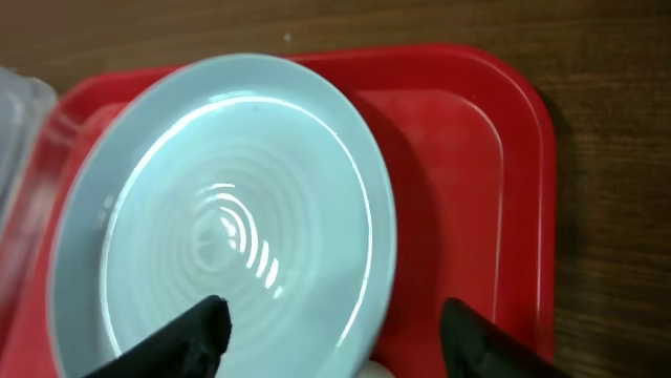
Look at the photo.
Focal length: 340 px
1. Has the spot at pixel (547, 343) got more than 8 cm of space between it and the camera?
yes
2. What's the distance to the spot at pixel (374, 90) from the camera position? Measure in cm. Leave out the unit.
16
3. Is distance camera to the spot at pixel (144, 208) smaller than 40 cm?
yes
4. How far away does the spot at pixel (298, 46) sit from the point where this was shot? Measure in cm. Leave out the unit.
19
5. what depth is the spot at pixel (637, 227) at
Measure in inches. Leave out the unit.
5
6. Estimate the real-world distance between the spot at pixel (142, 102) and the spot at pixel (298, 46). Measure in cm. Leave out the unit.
9
